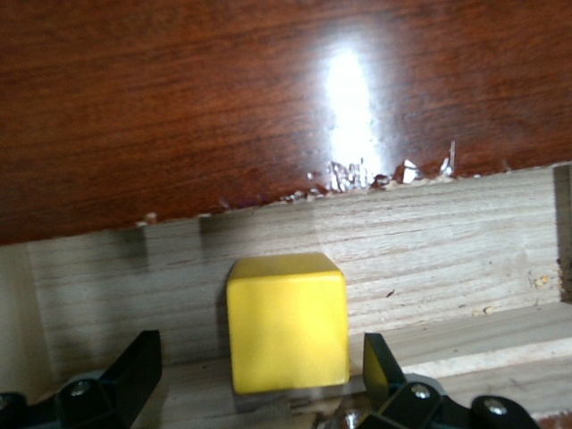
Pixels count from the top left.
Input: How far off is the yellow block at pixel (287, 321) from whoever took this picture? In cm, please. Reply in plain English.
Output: From the look of it, the yellow block at pixel (287, 321) is 14.7 centimetres from the camera.
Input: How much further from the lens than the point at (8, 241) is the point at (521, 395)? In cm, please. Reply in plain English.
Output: Taking the point at (8, 241) as the reference, the point at (521, 395) is farther away by 5.3 centimetres.
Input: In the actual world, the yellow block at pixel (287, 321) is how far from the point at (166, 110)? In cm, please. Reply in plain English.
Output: Measured in 3D, the distance from the yellow block at pixel (287, 321) to the point at (166, 110) is 9.5 centimetres.
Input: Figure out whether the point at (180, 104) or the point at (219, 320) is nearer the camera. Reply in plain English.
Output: Comparing how far the point at (219, 320) and the point at (180, 104) are from the camera, the nearer is the point at (180, 104).
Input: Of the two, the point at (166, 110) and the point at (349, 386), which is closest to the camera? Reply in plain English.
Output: In the comparison between the point at (166, 110) and the point at (349, 386), the closer to the camera is the point at (166, 110).
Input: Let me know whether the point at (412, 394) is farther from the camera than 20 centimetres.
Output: No
